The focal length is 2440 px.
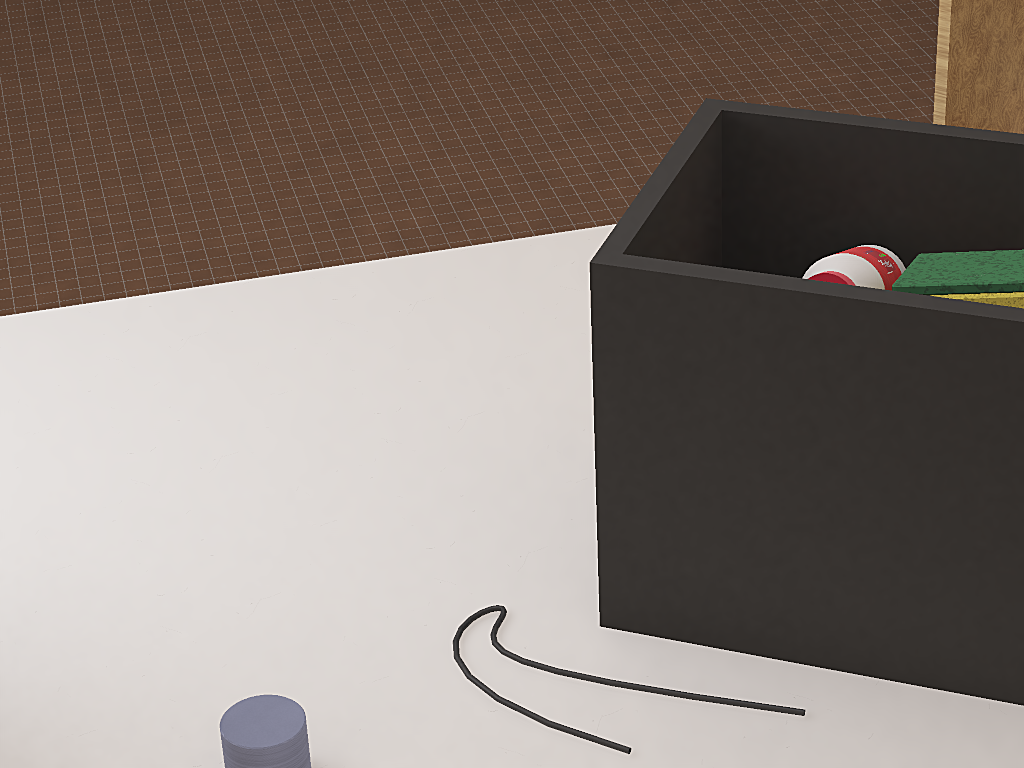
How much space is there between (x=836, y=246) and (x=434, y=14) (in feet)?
8.085

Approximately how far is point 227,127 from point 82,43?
0.411m

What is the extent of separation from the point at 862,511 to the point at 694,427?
0.304 feet

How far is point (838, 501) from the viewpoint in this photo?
120.9 centimetres

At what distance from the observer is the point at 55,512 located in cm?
141.9

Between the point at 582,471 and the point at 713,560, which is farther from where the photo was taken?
the point at 582,471

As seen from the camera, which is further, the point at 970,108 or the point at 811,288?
the point at 970,108

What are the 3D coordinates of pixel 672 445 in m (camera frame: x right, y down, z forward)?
(0.081, 0.031, 1.227)

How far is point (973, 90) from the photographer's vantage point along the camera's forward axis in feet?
4.879

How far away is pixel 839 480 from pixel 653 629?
0.149 meters

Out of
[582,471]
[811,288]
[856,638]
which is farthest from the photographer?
[582,471]

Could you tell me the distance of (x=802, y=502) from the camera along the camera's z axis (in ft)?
3.992

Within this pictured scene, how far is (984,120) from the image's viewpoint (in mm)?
1512

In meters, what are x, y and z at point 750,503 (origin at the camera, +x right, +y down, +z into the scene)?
(0.120, 0.060, 1.228)

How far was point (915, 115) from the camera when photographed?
336.6cm

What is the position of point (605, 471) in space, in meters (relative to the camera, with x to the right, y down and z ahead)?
(0.048, 0.045, 1.250)

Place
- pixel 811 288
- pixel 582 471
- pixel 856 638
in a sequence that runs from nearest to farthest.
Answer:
1. pixel 811 288
2. pixel 856 638
3. pixel 582 471

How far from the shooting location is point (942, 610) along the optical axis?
1.220 metres

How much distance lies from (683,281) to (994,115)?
1.396ft

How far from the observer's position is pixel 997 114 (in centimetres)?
152.5

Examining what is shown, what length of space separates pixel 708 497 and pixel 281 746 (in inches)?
9.77

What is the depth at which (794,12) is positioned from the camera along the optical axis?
3697 millimetres

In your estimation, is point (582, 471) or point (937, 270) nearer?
point (937, 270)
